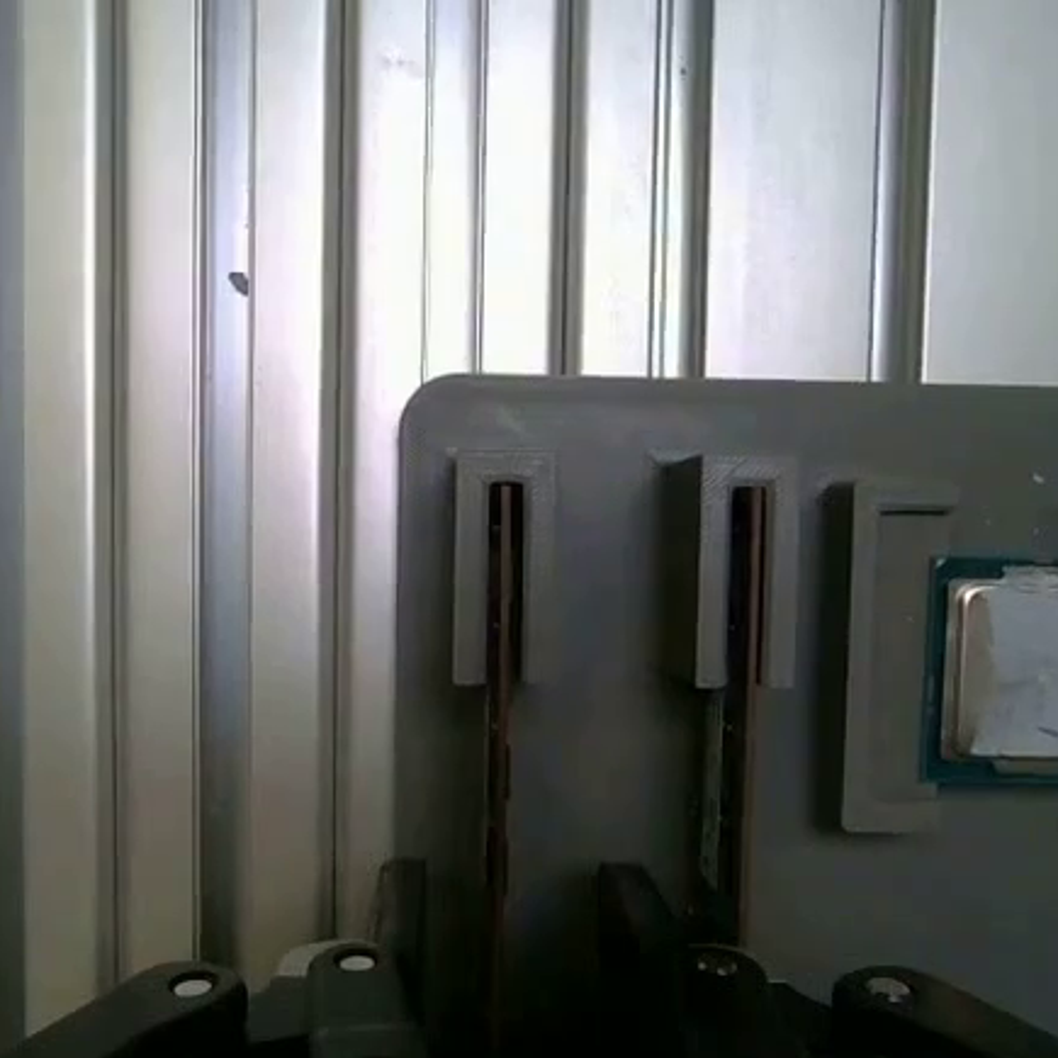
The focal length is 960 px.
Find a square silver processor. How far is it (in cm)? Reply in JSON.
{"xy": [1042, 638], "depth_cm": 15.3}
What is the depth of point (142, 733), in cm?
17.1
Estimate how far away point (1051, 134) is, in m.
0.167
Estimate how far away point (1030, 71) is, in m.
0.167
